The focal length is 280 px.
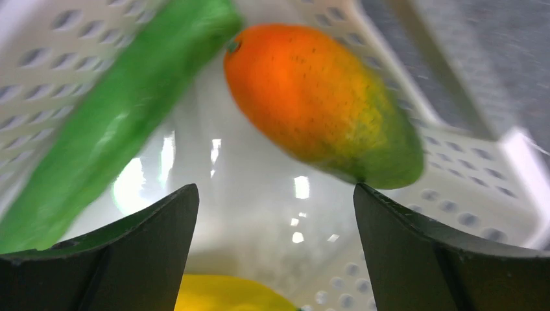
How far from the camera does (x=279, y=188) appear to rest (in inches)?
7.33

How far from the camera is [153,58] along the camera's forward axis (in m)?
0.126

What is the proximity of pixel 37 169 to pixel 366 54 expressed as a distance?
0.165m

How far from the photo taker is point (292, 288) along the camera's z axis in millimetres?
215

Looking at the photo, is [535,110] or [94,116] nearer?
[94,116]

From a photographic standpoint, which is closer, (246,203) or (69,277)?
(69,277)

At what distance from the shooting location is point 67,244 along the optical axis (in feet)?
0.250

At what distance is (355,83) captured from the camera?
0.381 feet

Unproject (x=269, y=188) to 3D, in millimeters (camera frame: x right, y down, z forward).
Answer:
(-7, 21, 184)

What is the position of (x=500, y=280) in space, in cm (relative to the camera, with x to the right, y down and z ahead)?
(4.1, 2.3, 5.2)

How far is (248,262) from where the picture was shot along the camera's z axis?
0.656ft

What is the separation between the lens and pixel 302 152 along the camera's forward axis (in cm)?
12.5

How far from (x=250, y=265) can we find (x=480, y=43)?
0.221 metres

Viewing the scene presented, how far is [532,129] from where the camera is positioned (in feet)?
0.722

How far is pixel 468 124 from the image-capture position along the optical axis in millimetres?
116

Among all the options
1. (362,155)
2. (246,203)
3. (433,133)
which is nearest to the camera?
(362,155)

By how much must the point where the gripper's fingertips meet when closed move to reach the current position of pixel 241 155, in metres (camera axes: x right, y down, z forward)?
(-0.021, -0.019, 0.024)

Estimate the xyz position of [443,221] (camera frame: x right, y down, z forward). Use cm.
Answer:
(9.9, 4.0, 16.8)

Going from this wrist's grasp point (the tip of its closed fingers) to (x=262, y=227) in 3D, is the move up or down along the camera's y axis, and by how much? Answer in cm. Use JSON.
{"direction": "down", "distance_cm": 3.0}

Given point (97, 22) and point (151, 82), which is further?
point (151, 82)

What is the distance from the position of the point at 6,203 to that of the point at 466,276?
0.200 metres

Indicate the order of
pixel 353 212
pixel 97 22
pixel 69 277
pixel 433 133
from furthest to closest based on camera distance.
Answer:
pixel 353 212
pixel 433 133
pixel 97 22
pixel 69 277

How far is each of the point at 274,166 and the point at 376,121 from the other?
0.078m

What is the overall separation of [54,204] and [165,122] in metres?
0.066

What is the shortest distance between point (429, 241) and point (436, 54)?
0.063 metres

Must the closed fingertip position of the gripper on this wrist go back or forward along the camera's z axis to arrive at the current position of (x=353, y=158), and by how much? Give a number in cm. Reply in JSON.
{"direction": "back", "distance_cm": 2.6}

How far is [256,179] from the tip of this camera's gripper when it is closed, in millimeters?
34
